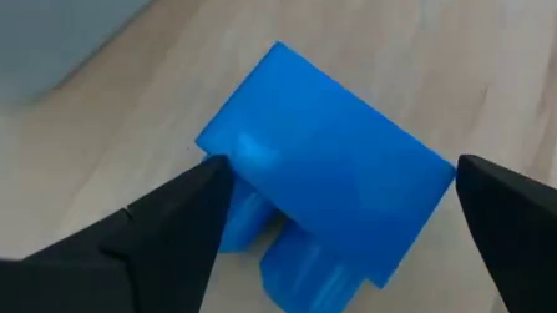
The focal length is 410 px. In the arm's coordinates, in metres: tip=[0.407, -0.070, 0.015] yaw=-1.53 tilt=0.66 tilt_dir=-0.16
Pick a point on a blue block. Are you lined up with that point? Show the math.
Blue block: pixel (324, 181)
Where the gripper would land if lowered straight down: (339, 169)
Gap right in the image ≈ -0.004 m
Gap up in the image ≈ -0.004 m
Image right, in the arm's axes = (cos(yaw), sin(yaw)) = (cos(-1.53), sin(-1.53)) = (0.041, -0.999)
Image up, in the arm's axes = (-sin(yaw), cos(yaw)) = (0.999, 0.041)
Move = gap right · image right + gap up · image up = -0.004 · (0.041, -0.999) + (-0.004) · (0.999, 0.041) = (-0.004, 0.004) m
New position = tip + move = (0.407, -0.070) + (-0.004, 0.004) = (0.403, -0.066) m
Distance to move = √((-0.004)² + 0.004²) = 0.006 m
Lined up (within 0.02 m)? 0.006 < 0.02, so yes
